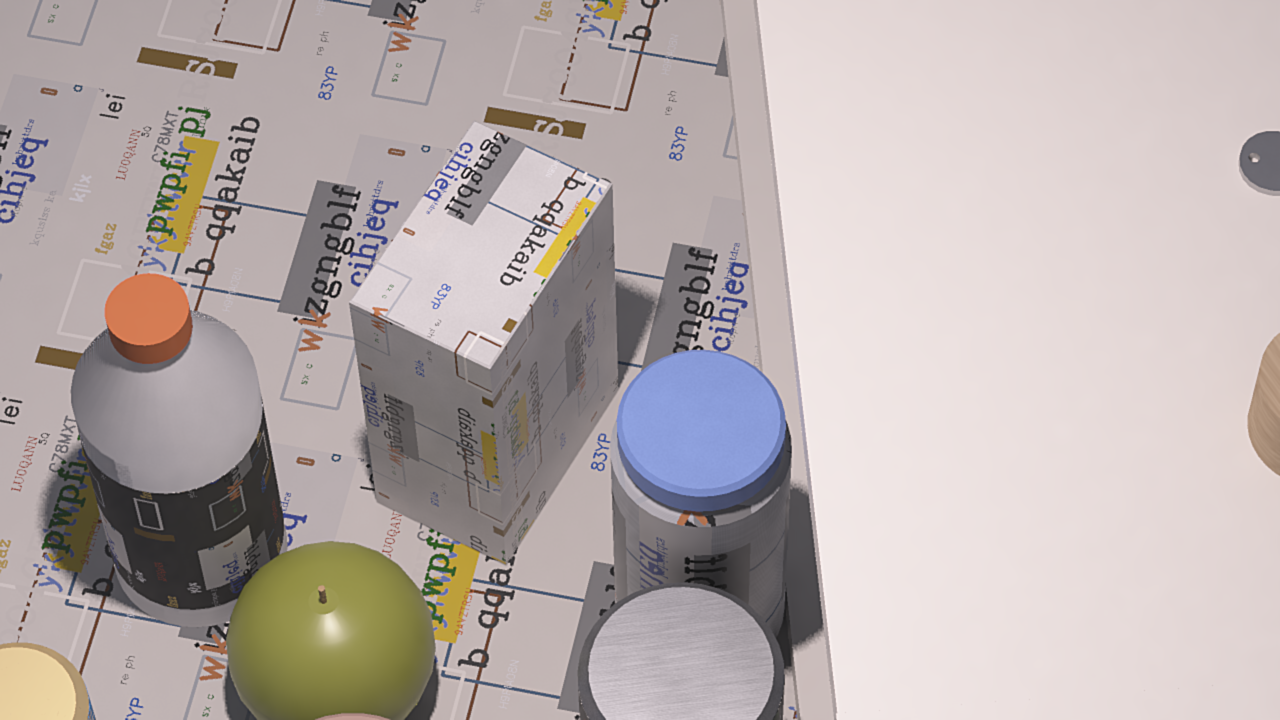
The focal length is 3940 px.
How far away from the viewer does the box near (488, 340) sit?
Looks like 1.42 meters.
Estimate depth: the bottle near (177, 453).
Around 1.42 meters.
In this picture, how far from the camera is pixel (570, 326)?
The camera is 1.49 meters from pixel (570, 326).
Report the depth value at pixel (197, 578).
Roughly 1.50 meters.
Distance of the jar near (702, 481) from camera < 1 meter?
nope
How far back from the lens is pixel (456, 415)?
Roughly 1.46 meters from the viewpoint.
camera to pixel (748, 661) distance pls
About 1.40 meters.
